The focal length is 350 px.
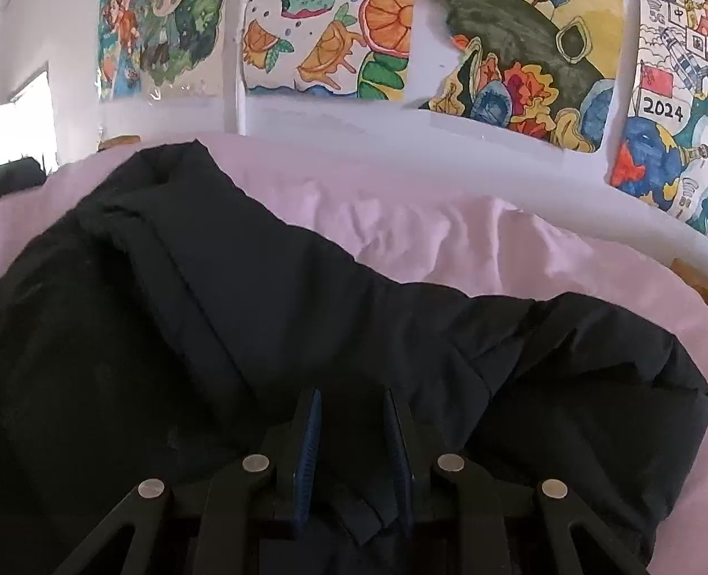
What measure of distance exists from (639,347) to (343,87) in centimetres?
44.8

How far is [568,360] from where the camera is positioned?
0.12 metres

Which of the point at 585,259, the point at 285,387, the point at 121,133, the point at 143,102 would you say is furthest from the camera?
the point at 121,133

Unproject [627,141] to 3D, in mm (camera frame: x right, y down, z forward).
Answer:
(328, -182, 289)

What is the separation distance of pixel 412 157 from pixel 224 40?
1.217ft

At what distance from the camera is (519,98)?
1.101 ft

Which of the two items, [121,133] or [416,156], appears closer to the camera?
[416,156]

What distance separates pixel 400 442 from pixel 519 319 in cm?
9.0

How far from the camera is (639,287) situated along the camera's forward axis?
0.716 feet

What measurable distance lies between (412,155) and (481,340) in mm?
363

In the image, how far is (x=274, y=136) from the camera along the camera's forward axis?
501 millimetres

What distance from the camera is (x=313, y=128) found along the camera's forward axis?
0.47m

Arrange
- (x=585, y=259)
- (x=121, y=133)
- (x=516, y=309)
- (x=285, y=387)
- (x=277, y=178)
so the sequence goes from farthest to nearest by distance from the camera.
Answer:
(x=121, y=133)
(x=277, y=178)
(x=585, y=259)
(x=516, y=309)
(x=285, y=387)

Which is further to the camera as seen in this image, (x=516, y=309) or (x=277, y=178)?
(x=277, y=178)

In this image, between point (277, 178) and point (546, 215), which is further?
point (546, 215)

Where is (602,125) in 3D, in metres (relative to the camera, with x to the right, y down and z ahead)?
(0.296, -0.198, 0.298)

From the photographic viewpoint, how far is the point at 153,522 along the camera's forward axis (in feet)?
0.16

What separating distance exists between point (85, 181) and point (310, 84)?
0.33m

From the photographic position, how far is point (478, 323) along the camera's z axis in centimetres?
13.7

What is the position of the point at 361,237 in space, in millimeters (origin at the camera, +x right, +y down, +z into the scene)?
(6, -45, 303)

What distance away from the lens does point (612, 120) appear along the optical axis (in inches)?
11.31

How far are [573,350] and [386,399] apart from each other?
8.4 centimetres

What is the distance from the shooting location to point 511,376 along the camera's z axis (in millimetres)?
126
